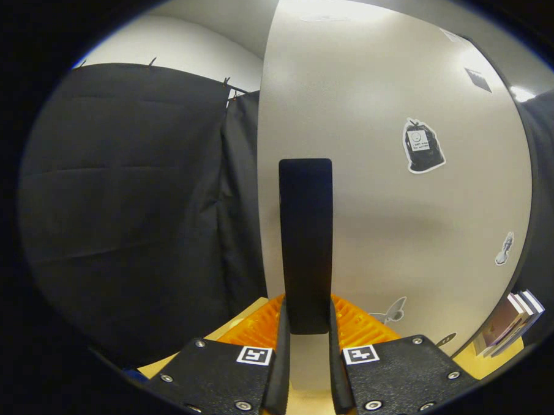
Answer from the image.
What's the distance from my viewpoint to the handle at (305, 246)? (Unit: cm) 12.3 cm
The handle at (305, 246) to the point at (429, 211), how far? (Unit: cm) 11.8 cm
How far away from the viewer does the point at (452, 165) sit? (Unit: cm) 12.6 cm
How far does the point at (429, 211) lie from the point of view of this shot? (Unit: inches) 5.5 in
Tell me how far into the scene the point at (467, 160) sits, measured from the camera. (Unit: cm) 11.9 cm
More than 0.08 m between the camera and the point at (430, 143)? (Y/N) Y
